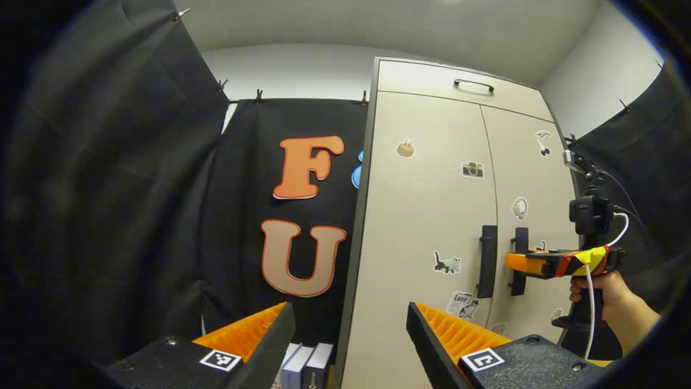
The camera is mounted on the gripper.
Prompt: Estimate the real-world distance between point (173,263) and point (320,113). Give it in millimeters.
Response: Approx. 940 mm.

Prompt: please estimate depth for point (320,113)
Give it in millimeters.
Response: Approx. 1029 mm.

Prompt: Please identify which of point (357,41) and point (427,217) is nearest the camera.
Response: Point (427,217).

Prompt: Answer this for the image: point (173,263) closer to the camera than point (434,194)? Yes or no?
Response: No.

